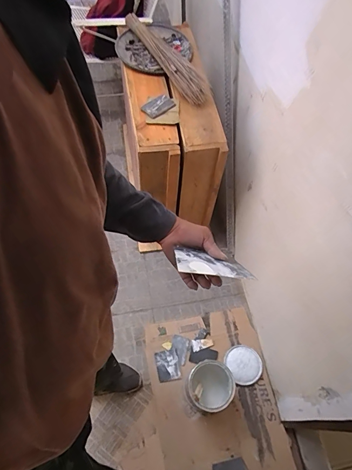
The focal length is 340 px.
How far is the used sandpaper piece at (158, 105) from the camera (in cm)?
119.2
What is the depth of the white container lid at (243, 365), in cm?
139.9
